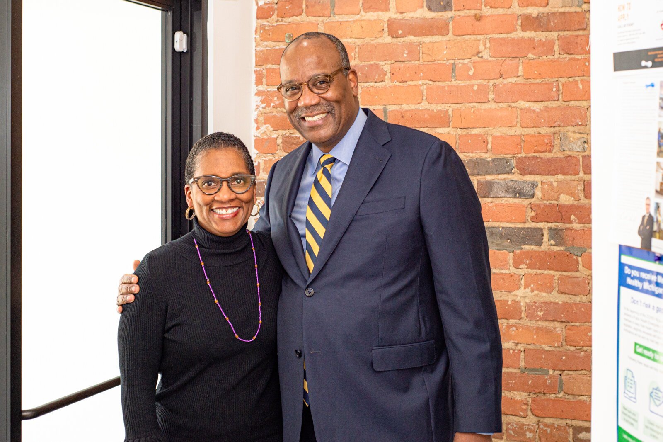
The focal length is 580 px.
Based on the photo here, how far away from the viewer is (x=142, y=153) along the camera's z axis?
2.33m

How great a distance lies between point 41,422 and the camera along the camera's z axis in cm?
184

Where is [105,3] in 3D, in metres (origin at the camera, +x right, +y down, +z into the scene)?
(-0.81, -0.78, 2.09)

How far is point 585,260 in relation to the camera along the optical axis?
2299 millimetres

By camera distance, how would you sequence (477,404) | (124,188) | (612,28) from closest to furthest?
(612,28)
(477,404)
(124,188)

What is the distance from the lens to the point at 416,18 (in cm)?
242

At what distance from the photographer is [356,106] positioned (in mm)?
1758

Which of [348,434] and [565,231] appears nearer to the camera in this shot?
[348,434]

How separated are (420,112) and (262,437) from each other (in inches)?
58.0

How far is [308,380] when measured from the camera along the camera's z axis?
1542mm

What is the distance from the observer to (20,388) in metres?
1.67

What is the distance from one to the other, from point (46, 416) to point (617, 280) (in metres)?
1.73

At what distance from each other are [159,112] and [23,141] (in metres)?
0.74

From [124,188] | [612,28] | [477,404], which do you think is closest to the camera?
[612,28]

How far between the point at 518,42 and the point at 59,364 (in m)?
2.06

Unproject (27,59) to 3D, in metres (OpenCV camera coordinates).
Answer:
(-0.90, -0.48, 1.73)

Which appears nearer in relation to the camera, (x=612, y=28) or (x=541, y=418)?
(x=612, y=28)

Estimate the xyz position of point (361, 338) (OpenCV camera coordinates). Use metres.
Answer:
(0.08, 0.30, 1.50)

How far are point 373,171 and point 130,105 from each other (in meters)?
1.17

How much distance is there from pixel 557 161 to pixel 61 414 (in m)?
2.05

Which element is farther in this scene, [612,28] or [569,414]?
[569,414]

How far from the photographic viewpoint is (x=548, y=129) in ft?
7.60

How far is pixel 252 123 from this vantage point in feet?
8.71
